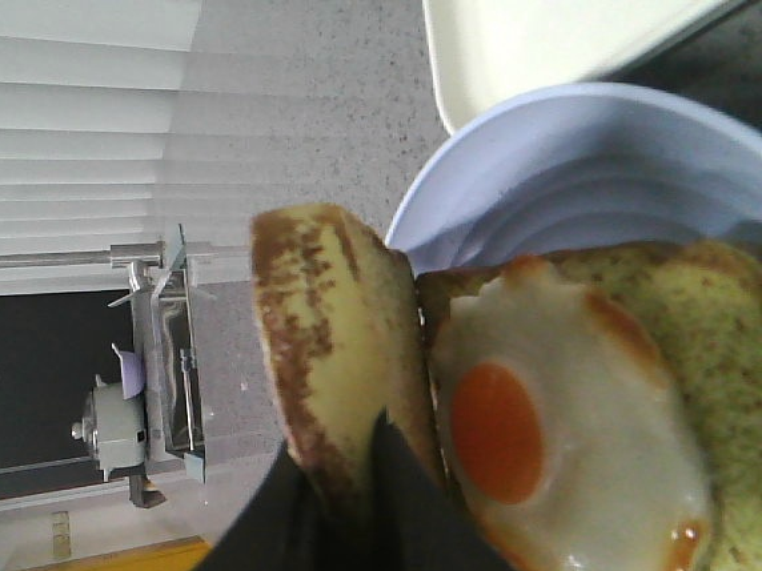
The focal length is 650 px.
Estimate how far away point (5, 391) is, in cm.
185.4
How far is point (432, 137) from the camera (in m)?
0.278
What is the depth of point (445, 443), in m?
0.205
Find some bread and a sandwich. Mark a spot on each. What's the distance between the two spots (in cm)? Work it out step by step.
Bread: pixel (337, 316), depth ~ 10.6 cm
Sandwich: pixel (570, 391), depth ~ 15.2 cm
Offset in the image plane ~ 5.7 cm
Depth offset = 15.2 - 10.6 = 4.6 cm
Total distance = sqrt(offset in the image plane**2 + depth offset**2) = sqrt(5.7**2 + 4.6**2) = 7.3 cm
